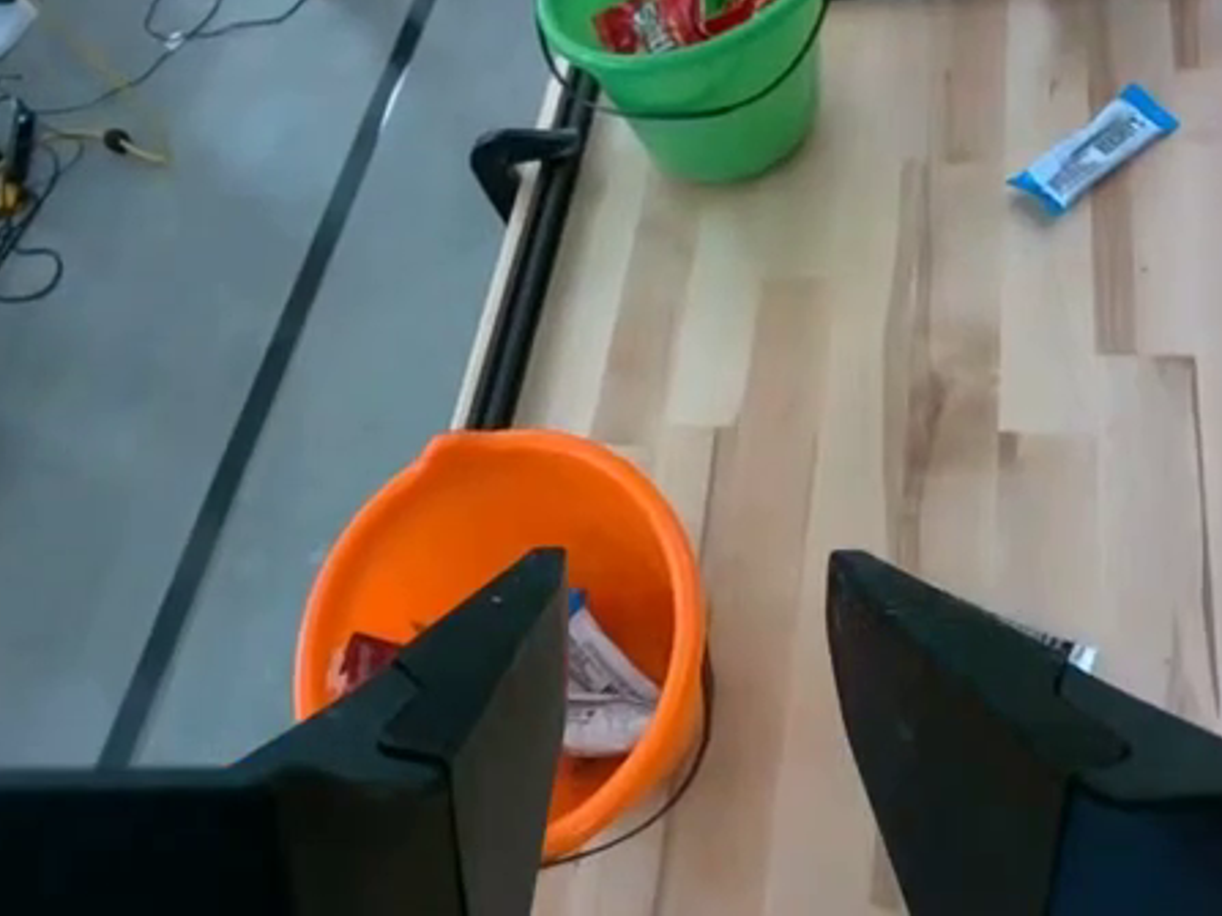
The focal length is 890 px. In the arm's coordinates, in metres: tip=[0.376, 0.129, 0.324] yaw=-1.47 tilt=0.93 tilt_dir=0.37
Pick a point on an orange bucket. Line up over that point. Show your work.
Orange bucket: pixel (395, 613)
Where the gripper would land: (905, 843)
Error right in the image ≈ -0.201 m
Error up in the image ≈ 0.092 m
Image right, in the arm's axes = (cos(yaw), sin(yaw)) = (cos(-1.47), sin(-1.47)) = (0.101, -0.995)
Image up, in the arm's axes = (-sin(yaw), cos(yaw)) = (0.995, 0.101)
Move = error right × image right + error up × image up = -0.201 × (0.101, -0.995) + 0.092 × (0.995, 0.101) = (0.071, 0.209) m
Target = tip + move = (0.376, 0.129) + (0.071, 0.209) = (0.447, 0.338) m
Length of the move = √(0.071² + 0.209²) = 0.221 m
Lined up already (within 0.02 m)? 0.221 ≥ 0.02, so no
